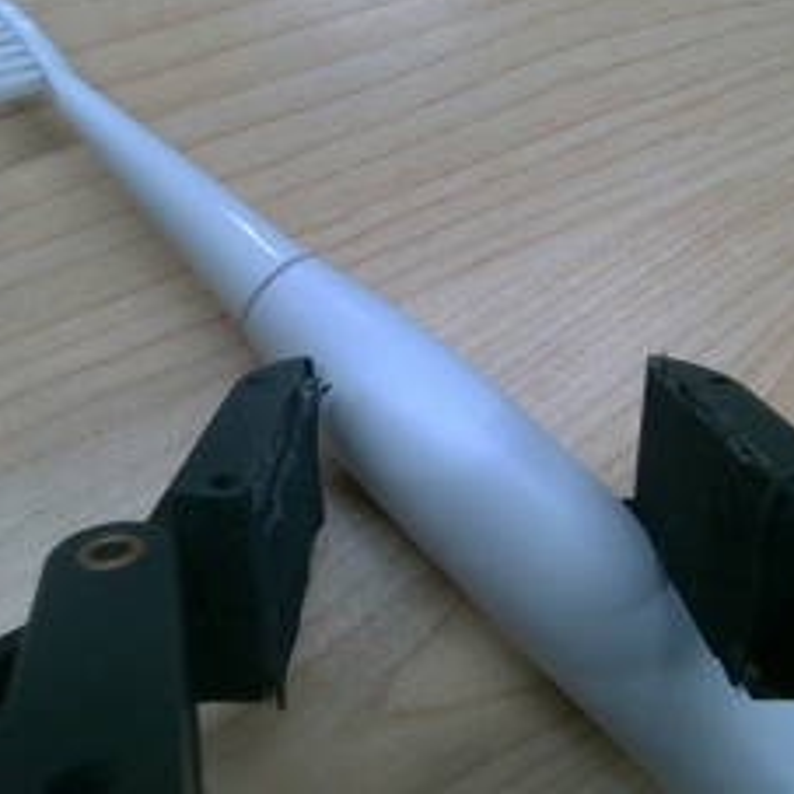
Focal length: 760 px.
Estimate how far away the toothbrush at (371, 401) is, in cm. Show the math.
Physical size ≈ 1.8 cm
Edges: (332, 442), (433, 340)
Apparent size = √((433 − 332)² + (442 − 340)²) = 144 px
Distance from the camera = focal length × physical size ÷ apparent size = 760 × 1.8 ÷ 144 = 9.5 cm
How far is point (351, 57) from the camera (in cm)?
15.6
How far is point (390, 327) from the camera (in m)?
0.098
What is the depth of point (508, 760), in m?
0.108
